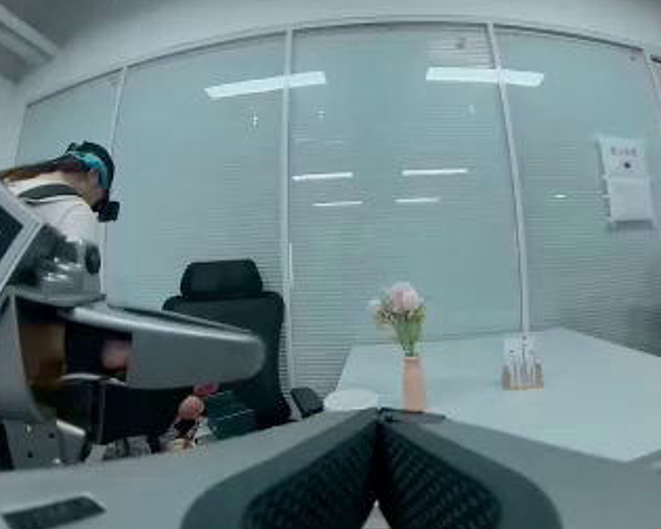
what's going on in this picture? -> a person with gear strapped to their head is looking down at the left of an office, behind part of a robot gripper, with a black office chair and a white table with flowers in front of a glass wall.
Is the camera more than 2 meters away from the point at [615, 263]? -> No
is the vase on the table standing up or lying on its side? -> standing upright
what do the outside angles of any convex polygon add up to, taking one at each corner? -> they always add up to 360 degrees.
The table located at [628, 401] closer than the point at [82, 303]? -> No
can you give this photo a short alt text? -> A robot's view of an office with a flower vase on a white table, a black chair and a person wearing headgear.
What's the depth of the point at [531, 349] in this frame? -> About 0.73 meters
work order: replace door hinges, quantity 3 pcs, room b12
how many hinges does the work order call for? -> 3 pcs
